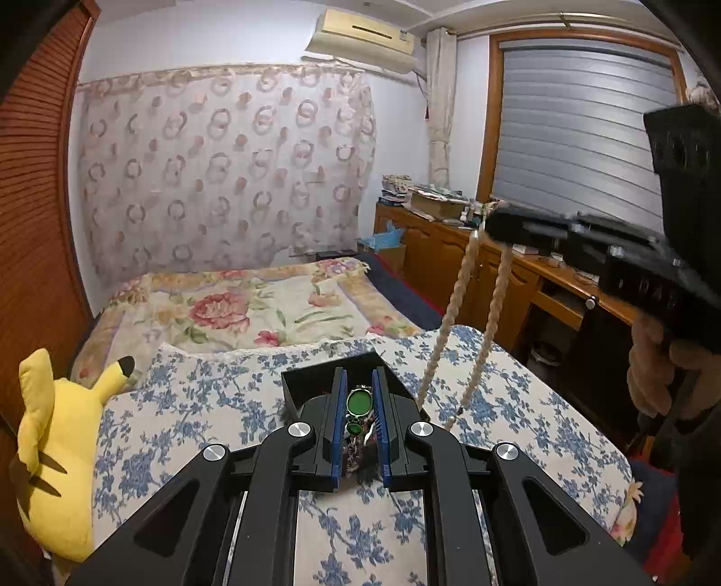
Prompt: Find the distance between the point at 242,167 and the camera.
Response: ~1652 mm.

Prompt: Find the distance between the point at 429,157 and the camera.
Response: ~2000 mm.

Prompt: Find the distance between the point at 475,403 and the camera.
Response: ~367 mm.

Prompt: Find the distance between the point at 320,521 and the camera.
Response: ~208 mm.

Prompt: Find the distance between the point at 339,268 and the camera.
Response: ~1459 mm.

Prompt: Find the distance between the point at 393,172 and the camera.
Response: ~2230 mm.

